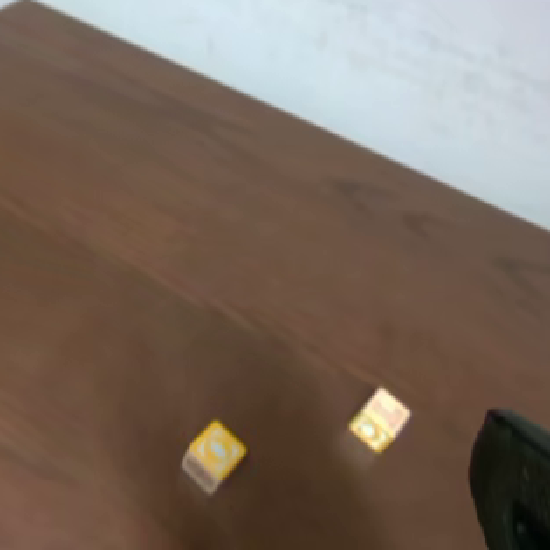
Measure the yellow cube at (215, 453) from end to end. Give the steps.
True size: about 3.9 cm
Opposite edges: (192, 478), (232, 437)
Size in the image = sqrt((232 - 192)^2 + (478 - 437)^2) = 57 px
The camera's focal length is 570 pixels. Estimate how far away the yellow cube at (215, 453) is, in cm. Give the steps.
Depth = focal length * true size / size in the image = 570 * 3.9 / 57 = 39.0 cm
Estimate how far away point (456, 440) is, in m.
0.458
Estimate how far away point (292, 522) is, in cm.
38.6
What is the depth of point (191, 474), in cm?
38.9
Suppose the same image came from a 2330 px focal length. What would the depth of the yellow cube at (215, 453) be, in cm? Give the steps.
Depth = focal length * true size / size in the image = 2330 * 3.9 / 57 = 159.4 cm
